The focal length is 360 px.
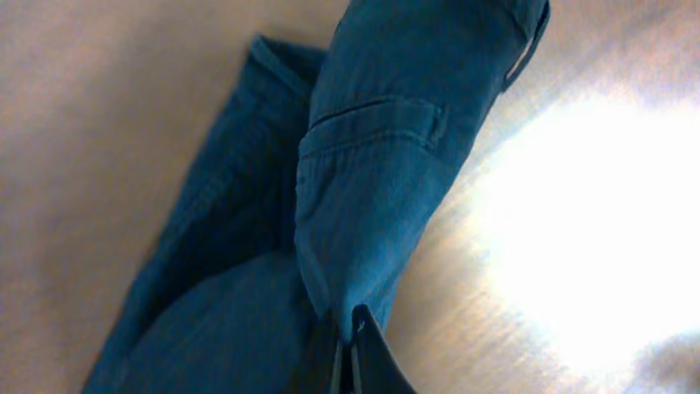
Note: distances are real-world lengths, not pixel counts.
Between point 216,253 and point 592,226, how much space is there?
31.4 cm

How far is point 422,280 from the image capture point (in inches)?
11.40

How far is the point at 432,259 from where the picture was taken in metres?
0.290

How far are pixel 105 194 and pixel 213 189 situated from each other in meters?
0.085

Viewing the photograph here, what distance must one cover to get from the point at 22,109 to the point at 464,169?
352mm

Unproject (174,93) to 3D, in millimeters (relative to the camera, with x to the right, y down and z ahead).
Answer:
(-140, -83, 280)

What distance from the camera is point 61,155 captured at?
0.276 metres

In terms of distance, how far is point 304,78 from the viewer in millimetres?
283

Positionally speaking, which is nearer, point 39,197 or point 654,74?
point 39,197

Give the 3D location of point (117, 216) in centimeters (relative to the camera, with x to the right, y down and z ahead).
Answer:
(-18.4, 1.4, 27.8)

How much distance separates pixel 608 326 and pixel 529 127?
0.182m

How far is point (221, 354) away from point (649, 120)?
404 mm

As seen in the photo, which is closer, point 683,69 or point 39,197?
point 39,197

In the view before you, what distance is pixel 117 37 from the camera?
277 millimetres

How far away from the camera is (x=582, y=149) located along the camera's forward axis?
0.968 feet

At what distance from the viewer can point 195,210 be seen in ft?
0.918

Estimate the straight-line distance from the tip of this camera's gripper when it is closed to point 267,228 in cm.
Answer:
20.6

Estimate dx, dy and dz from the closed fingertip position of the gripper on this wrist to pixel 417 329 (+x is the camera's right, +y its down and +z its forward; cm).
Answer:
(5.5, 7.4, 19.5)

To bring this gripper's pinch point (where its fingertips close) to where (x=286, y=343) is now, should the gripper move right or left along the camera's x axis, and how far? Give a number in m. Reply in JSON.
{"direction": "left", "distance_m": 0.051}

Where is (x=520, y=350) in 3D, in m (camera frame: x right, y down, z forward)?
(0.141, 0.128, 0.294)

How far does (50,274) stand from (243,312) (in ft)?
0.502

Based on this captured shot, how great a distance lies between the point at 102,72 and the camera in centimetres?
27.7

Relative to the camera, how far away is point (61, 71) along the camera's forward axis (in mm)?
275

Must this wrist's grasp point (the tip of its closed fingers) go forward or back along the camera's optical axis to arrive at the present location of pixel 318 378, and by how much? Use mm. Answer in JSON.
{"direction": "back", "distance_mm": 36}
